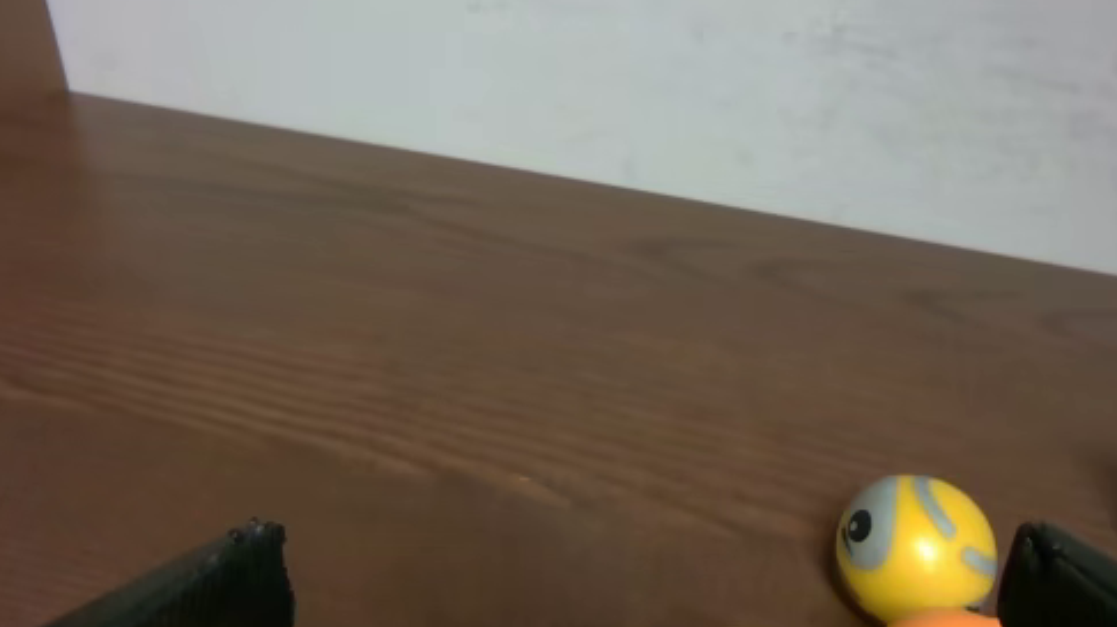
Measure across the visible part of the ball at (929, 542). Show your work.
Actual span: about 5.6 cm
Edge pixels: (837, 558), (991, 532)
Apparent span = sqrt((991 - 837)^2 + (558 - 532)^2) = 156 px
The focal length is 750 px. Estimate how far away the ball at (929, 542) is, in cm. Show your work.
Distance from the camera = focal length * actual span / apparent span = 750 * 5.6 / 156 = 26.9 cm
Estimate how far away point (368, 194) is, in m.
0.557
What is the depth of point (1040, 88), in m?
0.537
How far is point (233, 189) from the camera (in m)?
0.538
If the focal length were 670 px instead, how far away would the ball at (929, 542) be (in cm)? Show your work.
Distance from the camera = focal length * actual span / apparent span = 670 * 5.6 / 156 = 24.1 cm
